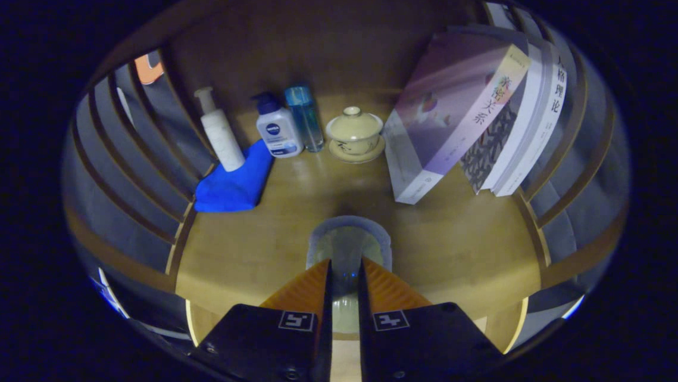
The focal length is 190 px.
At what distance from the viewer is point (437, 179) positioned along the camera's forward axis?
187 millimetres

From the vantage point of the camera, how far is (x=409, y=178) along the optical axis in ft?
0.673

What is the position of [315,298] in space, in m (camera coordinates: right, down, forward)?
(-0.013, 0.064, 0.084)

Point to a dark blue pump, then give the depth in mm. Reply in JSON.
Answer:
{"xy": [277, 128], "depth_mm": 273}

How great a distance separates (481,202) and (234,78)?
433 millimetres

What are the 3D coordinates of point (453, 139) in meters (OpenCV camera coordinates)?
(0.102, -0.052, 0.143)

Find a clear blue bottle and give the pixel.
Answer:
(305, 117)

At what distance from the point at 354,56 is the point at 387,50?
0.050m

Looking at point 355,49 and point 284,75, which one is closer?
point 355,49

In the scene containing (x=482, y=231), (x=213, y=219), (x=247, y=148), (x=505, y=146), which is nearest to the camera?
(x=505, y=146)

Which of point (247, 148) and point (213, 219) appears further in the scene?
point (247, 148)

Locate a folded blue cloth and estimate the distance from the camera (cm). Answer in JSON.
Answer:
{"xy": [234, 182], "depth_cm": 28.1}

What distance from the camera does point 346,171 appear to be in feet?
0.947

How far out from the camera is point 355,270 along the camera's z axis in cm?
12.1

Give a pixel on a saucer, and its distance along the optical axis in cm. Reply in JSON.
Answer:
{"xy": [358, 158], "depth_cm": 28.3}

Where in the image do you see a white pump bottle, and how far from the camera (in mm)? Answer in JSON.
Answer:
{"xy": [219, 129], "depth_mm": 263}

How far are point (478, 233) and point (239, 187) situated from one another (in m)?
0.345

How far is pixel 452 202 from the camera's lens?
21.9 cm

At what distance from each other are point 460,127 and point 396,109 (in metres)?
0.160

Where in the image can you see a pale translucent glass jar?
(347, 242)

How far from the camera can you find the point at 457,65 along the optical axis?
119mm

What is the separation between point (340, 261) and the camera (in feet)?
0.418

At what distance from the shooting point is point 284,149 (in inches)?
12.33
